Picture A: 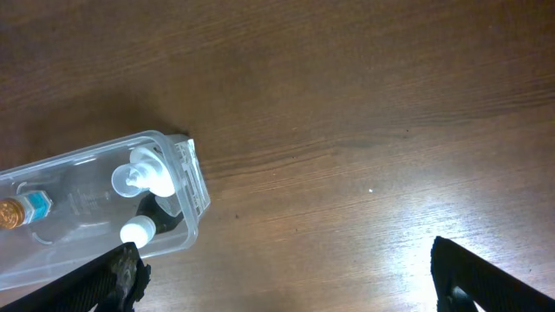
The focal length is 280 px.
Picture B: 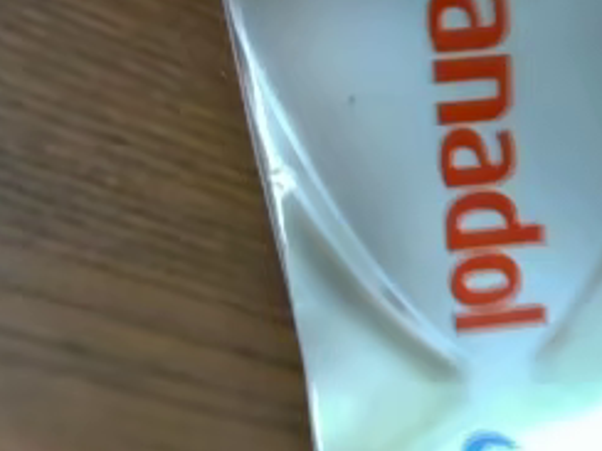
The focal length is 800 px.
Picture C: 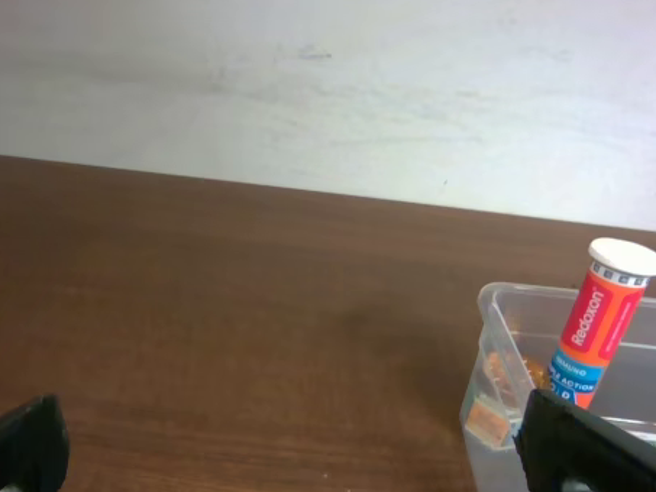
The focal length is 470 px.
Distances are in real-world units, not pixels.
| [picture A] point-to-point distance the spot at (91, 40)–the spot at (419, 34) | 16.8in. |
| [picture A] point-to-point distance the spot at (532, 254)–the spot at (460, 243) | 3.7in. |
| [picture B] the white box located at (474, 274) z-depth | 3.7in. |
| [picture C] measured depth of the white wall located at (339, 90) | 22.4in. |
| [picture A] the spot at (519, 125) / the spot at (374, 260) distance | 10.0in. |
